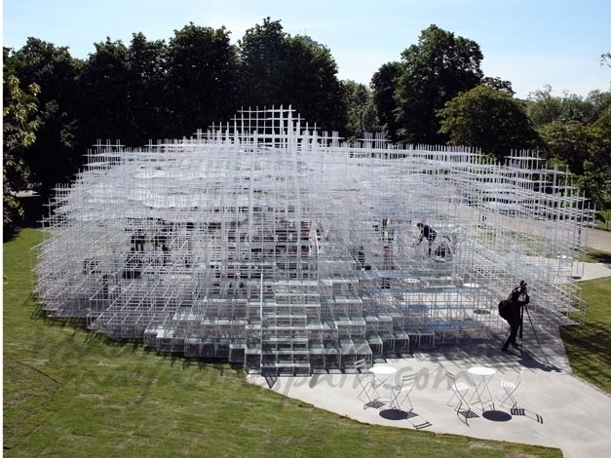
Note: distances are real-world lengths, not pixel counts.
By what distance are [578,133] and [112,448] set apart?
40.6m

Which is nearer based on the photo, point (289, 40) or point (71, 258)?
point (71, 258)

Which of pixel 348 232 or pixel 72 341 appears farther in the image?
pixel 348 232

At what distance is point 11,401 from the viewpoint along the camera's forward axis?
10.7 metres

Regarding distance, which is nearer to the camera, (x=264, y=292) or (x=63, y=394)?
(x=63, y=394)

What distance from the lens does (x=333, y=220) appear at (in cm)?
1713

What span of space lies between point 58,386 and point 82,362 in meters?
1.52

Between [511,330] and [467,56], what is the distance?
120ft

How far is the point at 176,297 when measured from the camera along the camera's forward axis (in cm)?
1550

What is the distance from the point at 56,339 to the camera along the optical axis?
14.5 m

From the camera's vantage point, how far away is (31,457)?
9.07 meters

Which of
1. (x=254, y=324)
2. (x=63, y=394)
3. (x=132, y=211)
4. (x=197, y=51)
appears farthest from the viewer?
(x=197, y=51)

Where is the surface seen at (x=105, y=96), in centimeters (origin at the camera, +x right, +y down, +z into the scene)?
(-1115, -737, 3562)

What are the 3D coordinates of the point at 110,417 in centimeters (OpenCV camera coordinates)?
(-319, 308, 1044)

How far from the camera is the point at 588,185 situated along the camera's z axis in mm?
27619

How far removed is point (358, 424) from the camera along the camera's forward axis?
10.7 meters

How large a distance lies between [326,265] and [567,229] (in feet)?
22.1

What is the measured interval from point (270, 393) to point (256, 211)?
6278mm

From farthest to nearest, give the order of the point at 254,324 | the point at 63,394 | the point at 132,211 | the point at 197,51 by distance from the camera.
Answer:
the point at 197,51, the point at 132,211, the point at 254,324, the point at 63,394

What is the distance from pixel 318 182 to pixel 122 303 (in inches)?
232

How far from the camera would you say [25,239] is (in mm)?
27085

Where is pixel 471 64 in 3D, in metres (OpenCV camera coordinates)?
(12.31, -12.20, 47.42)

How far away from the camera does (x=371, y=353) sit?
1360cm
